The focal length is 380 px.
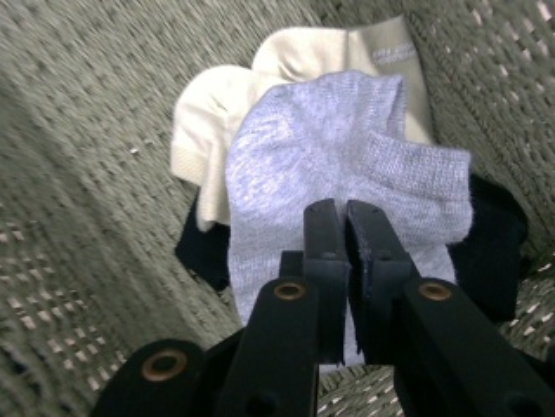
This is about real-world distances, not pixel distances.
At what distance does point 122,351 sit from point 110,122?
0.137 m

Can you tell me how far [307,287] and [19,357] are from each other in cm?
16.6

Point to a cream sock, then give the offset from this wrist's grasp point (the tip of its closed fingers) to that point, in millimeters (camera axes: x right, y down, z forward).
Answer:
(208, 112), offset (-55, -59, 96)

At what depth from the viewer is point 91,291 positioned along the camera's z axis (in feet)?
0.771

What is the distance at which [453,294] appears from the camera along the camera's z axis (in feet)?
0.225

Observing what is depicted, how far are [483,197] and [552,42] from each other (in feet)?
0.265

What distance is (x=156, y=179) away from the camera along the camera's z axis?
22.7 centimetres

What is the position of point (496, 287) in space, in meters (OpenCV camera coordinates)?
(0.103, 0.037, 0.168)

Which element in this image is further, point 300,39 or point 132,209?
point 132,209

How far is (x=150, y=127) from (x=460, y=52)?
17.5 centimetres

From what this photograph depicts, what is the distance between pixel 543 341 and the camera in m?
0.152

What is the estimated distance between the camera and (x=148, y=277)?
0.231m

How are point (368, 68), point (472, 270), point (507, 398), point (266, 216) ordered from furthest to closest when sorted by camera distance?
point (368, 68) > point (472, 270) > point (266, 216) > point (507, 398)

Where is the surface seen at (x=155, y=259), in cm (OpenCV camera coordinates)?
(-7.2, 3.0, 23.1)

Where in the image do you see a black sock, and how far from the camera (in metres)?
(496, 235), 0.170 metres

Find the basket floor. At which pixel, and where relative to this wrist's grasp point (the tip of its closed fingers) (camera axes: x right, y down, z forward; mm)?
[52,131], offset (-148, -52, 119)

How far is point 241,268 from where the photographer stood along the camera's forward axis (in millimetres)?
140

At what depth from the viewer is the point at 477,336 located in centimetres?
5.7

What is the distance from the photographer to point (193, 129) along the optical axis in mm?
202

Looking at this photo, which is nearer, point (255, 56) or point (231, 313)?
point (255, 56)

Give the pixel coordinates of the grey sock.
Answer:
(323,157)
